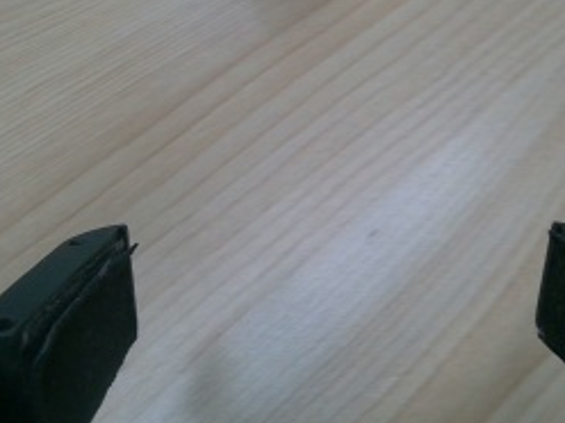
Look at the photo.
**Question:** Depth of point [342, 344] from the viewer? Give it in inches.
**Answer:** 5.6 in

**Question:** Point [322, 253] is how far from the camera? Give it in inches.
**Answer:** 6.1 in

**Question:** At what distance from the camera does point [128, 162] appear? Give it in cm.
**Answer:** 17.1 cm

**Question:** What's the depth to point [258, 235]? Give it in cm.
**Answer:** 15.8 cm

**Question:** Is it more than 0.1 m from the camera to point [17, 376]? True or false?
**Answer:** false

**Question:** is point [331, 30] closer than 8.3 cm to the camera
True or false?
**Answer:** false

